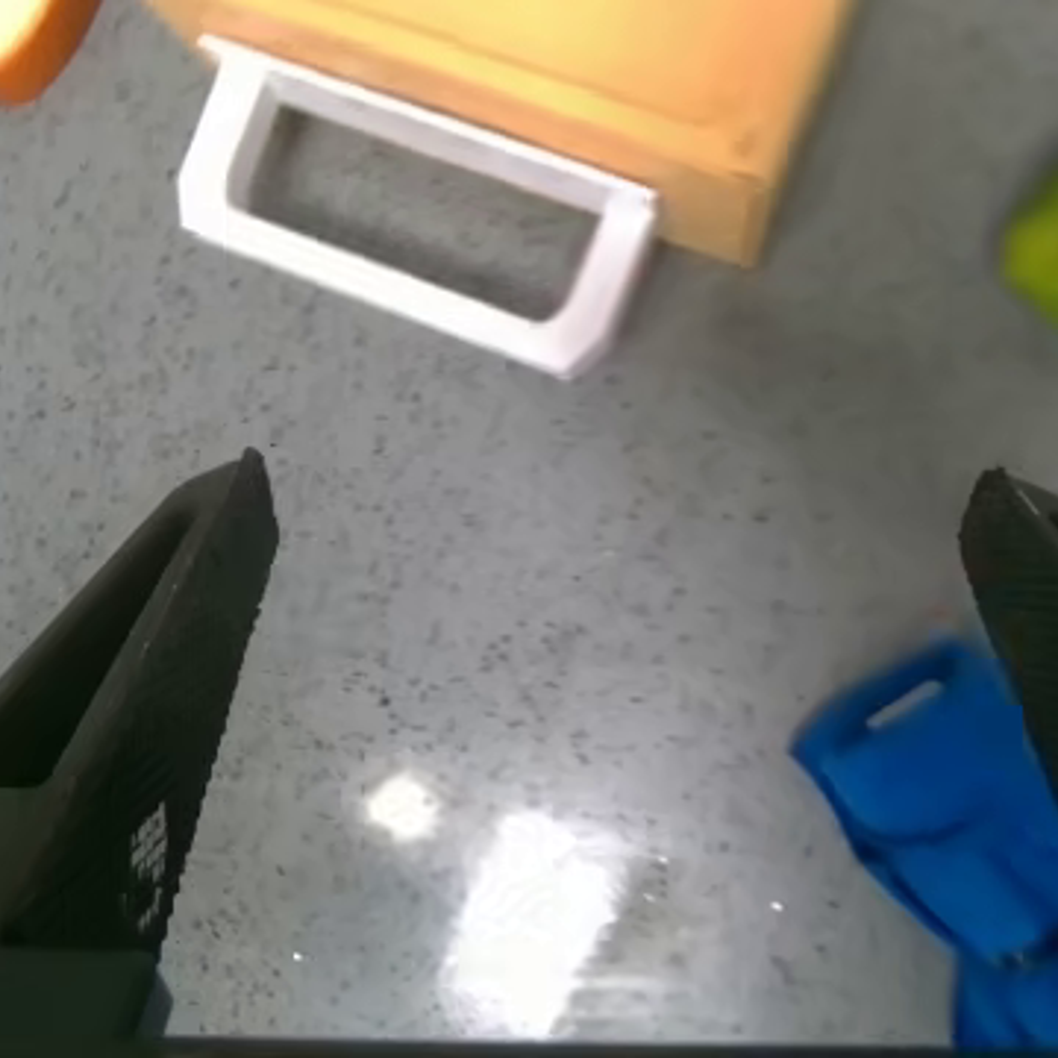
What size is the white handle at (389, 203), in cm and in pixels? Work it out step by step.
True span ≈ 14.7 cm
Edges: (195, 133), (628, 291)
Apparent span = √((628 − 195)² + (291 − 133)²) = 461 px
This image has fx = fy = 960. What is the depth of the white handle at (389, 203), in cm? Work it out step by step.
Depth = focal length × true span ÷ apparent span = 960 × 14.7 ÷ 461 = 30.6 cm
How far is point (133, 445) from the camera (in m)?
0.346
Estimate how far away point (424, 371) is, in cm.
33.3
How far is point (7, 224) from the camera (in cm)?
35.5
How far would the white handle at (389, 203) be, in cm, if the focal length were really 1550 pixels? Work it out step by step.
Depth = focal length × true span ÷ apparent span = 1550 × 14.7 ÷ 461 = 49.4 cm
